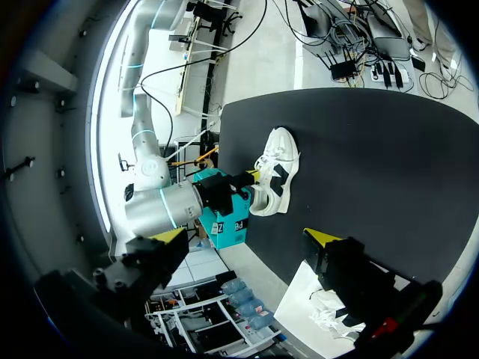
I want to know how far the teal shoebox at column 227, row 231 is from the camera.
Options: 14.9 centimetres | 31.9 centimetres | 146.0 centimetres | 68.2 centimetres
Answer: 68.2 centimetres
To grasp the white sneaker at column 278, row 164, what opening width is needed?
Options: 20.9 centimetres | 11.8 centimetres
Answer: 11.8 centimetres
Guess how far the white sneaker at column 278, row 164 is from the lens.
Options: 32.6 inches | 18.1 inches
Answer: 18.1 inches
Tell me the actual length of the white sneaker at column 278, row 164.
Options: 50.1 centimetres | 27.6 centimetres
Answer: 27.6 centimetres
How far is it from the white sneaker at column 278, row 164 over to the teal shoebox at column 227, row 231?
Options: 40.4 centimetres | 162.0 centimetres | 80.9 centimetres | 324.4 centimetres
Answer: 40.4 centimetres
